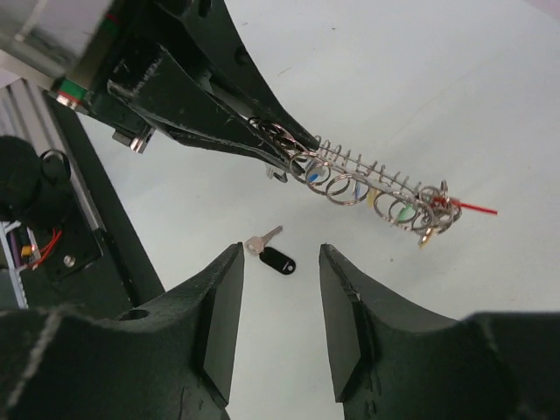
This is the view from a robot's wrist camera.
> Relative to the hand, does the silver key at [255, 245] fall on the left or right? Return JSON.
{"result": "left"}
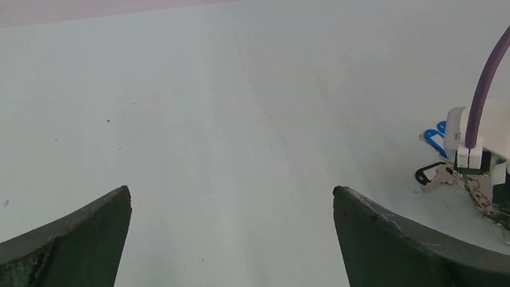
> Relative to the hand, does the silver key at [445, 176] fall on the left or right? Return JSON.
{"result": "right"}
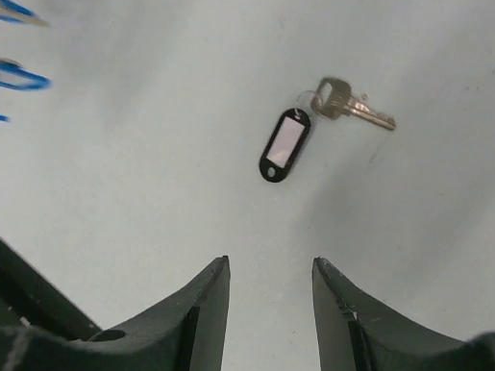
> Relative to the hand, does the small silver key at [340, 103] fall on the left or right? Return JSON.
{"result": "right"}
